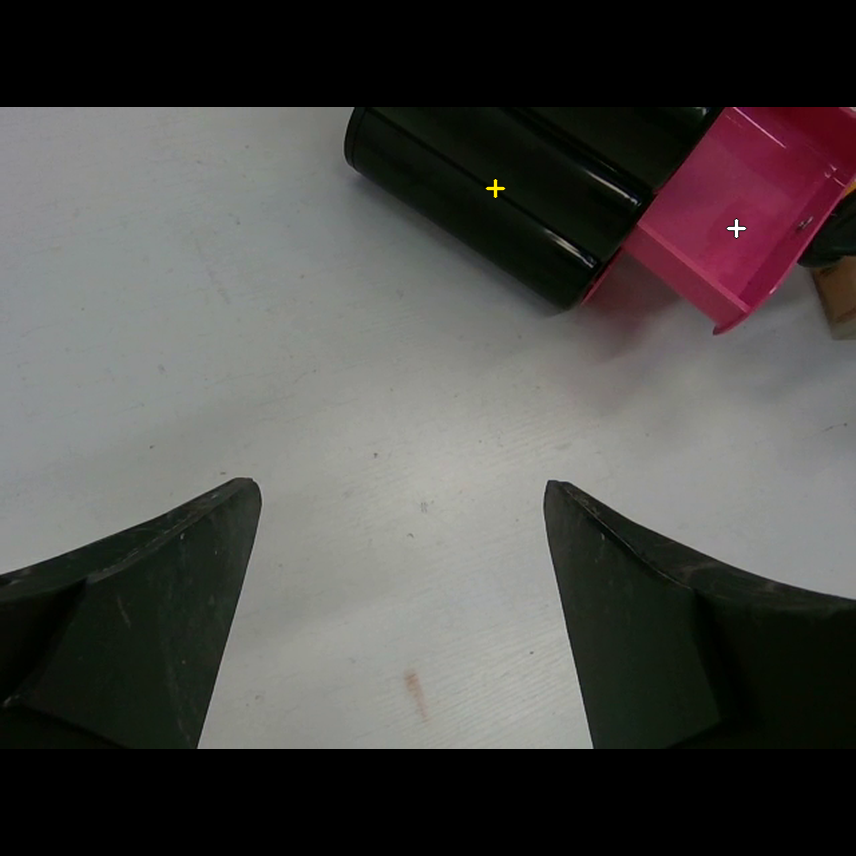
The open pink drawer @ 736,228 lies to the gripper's right.
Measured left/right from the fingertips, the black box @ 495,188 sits 5 cm to the right.
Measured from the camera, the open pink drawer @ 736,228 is 33 cm away.
